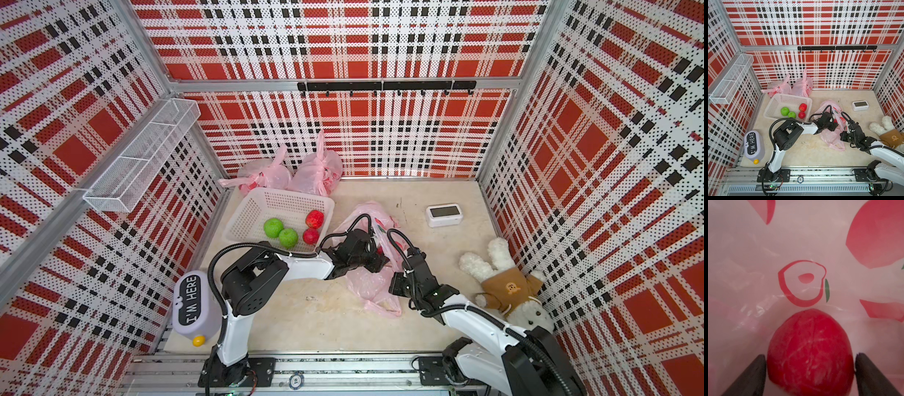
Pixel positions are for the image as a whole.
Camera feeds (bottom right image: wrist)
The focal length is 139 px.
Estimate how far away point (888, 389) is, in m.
0.063
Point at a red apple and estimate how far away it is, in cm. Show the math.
Location: (809, 349)
Edge pixels: (774, 333), (852, 381)
Apparent span = √((852 − 774)² + (381 − 333)²) = 92 px
Physical span ≈ 5.7 cm
Depth = focal length × physical span ÷ apparent span = 139 × 5.7 ÷ 92 = 8.6 cm
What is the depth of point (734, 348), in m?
0.121
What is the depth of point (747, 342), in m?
0.125
